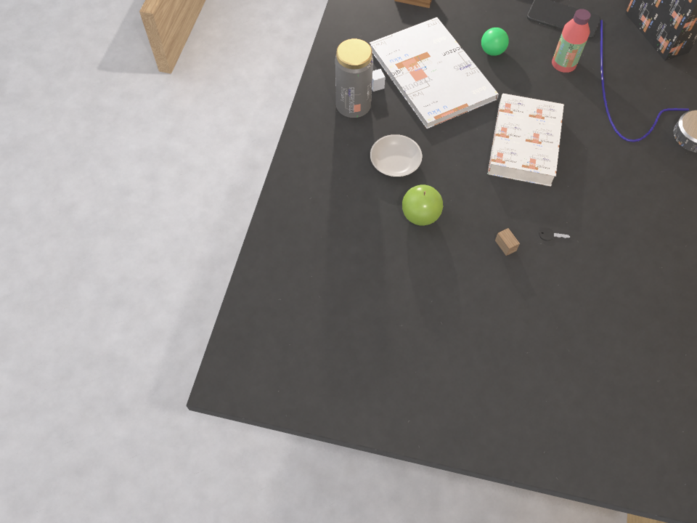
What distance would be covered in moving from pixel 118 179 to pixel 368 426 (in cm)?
144.0

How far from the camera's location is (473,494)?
1766 mm

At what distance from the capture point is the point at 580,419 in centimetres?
112.3

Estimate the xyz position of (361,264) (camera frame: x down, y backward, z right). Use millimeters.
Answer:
(5, -1256, 24)

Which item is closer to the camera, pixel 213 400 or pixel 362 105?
pixel 213 400

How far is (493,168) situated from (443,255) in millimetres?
208

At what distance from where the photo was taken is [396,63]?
1.46m

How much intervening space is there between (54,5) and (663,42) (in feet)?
7.00

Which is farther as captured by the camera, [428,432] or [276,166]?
[276,166]

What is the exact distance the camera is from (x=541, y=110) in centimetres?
138.2

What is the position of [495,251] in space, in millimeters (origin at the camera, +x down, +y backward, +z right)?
(-18, -1269, 268)

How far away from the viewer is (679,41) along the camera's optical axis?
1447 mm

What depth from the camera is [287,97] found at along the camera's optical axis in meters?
2.38

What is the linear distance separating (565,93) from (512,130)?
185 millimetres

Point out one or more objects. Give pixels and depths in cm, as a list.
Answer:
- book (433, 72): 145.0 cm

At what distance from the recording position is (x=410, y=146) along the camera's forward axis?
1.37 meters

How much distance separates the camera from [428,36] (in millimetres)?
1499

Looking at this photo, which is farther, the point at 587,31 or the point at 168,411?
the point at 168,411
